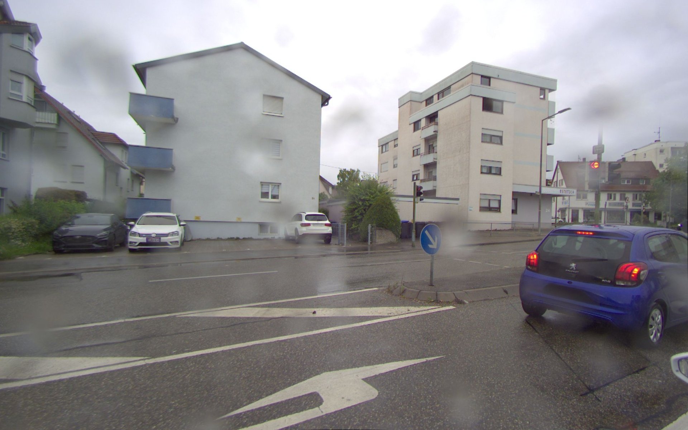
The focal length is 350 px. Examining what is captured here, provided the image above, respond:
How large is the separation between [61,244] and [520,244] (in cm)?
1417

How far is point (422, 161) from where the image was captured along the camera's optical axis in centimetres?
3778

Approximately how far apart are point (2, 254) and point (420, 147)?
3512 cm

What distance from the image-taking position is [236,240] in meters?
18.8

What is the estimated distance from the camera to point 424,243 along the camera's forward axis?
276 inches

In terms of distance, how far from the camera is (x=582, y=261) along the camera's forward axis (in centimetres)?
471

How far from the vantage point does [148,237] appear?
12570 millimetres

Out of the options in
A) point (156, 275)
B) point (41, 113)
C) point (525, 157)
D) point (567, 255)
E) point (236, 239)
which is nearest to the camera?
point (567, 255)

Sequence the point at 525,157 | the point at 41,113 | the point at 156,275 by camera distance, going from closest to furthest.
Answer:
1. the point at 156,275
2. the point at 41,113
3. the point at 525,157

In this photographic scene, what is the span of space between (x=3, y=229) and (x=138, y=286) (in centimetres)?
445

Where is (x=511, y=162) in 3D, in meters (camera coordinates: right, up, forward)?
(16.79, 5.38, 35.84)

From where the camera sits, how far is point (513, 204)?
3601cm

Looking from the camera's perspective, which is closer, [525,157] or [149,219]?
[149,219]

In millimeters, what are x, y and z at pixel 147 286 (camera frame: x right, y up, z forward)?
(-7041, -2342, 12485)

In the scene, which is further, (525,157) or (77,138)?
(525,157)

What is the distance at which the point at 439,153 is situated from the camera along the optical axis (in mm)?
35815

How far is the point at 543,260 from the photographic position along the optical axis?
16.7 ft

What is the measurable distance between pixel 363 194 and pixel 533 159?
83.1ft

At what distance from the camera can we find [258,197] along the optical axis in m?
22.0

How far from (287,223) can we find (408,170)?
79.7 ft

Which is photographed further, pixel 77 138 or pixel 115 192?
pixel 115 192

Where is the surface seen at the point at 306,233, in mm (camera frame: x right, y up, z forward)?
(-2074, -791, 18040)

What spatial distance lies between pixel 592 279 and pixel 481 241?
15690mm
